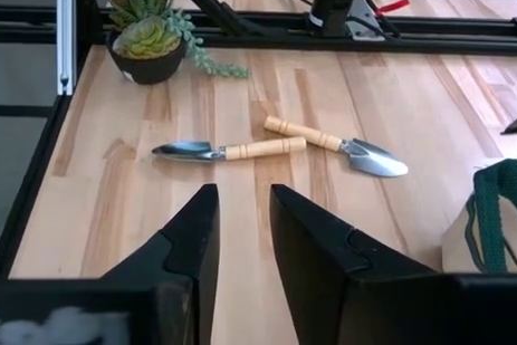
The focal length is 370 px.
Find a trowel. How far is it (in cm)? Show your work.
Location: (371, 160)
Endpoints: (267, 118), (405, 173)
Apparent span = √((405 - 267)² + (173 - 118)²) = 149 px
Actual span ≈ 16.9 cm
Distance from the camera = focal length × actual span / apparent span = 370 × 16.9 / 149 = 42.0 cm
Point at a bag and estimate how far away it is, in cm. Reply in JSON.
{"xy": [510, 235], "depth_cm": 23.6}
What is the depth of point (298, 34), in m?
0.552
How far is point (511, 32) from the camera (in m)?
0.587
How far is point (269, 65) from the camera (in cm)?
52.8
